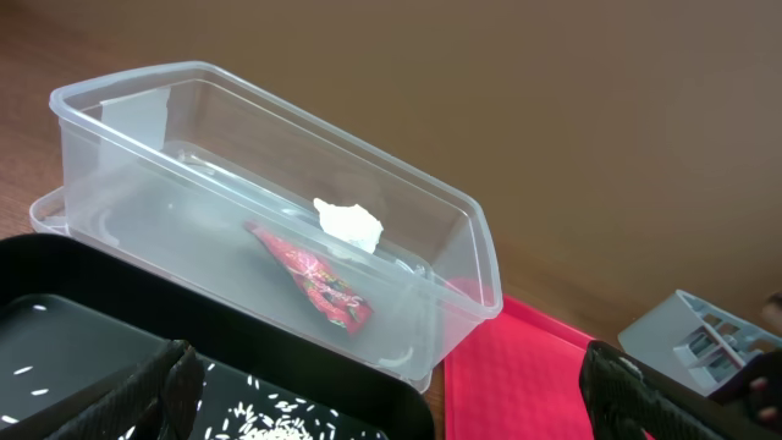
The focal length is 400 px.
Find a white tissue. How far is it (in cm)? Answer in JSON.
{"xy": [348, 224], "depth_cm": 37.7}
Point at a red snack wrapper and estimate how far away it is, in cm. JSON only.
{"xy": [337, 303], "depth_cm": 28.2}
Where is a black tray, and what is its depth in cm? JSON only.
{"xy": [91, 312], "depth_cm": 24.2}
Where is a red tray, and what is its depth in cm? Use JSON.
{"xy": [515, 364], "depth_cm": 39.5}
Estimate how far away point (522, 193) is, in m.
0.624
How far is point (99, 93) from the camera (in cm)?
26.4
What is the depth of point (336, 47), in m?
0.541
